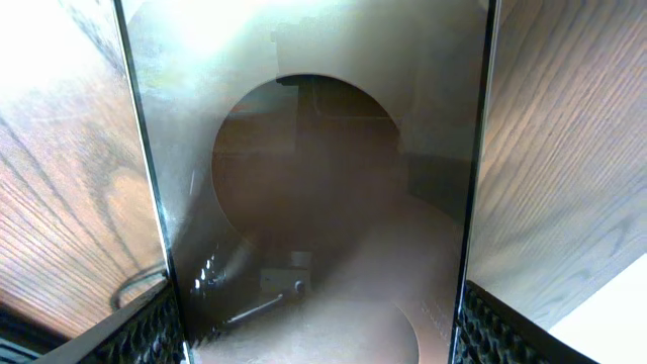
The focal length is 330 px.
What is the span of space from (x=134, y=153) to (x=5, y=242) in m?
0.128

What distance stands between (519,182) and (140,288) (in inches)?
13.77

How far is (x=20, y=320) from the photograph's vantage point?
0.300 metres

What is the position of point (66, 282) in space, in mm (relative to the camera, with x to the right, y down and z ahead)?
(-218, 84, 272)

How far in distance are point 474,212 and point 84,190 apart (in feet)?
0.998

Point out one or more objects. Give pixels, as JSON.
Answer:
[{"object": "phone", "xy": [314, 202]}]

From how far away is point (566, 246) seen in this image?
1.300 ft

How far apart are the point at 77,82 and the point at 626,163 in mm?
407

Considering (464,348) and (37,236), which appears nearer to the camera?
(464,348)

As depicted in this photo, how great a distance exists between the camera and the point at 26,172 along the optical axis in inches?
7.31

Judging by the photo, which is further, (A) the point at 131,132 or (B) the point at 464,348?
(A) the point at 131,132

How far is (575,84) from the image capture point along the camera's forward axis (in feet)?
0.689

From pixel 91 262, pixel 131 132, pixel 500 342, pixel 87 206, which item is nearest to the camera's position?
pixel 500 342

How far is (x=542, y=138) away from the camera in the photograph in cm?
24.2

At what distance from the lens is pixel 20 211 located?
0.206 m

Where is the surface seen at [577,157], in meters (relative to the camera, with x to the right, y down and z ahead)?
(0.207, -0.021, 0.268)

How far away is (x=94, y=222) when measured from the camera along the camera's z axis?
22.6cm

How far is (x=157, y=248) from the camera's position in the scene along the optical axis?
0.259 metres
